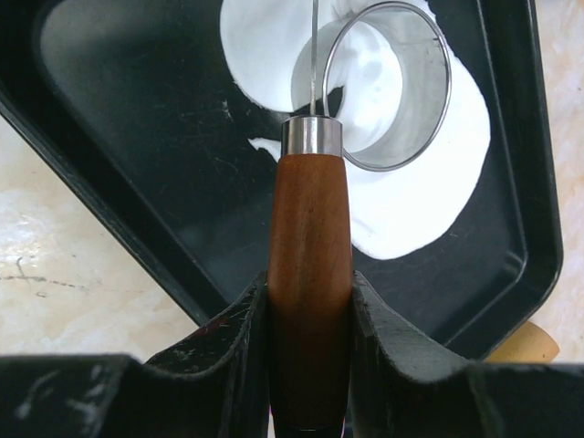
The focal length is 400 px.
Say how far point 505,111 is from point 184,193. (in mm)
209 mm

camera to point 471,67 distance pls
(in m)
0.23 m

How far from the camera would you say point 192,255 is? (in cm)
20 cm

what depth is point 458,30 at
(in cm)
22 cm

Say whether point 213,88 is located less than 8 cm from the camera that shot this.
no

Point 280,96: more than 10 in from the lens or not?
no

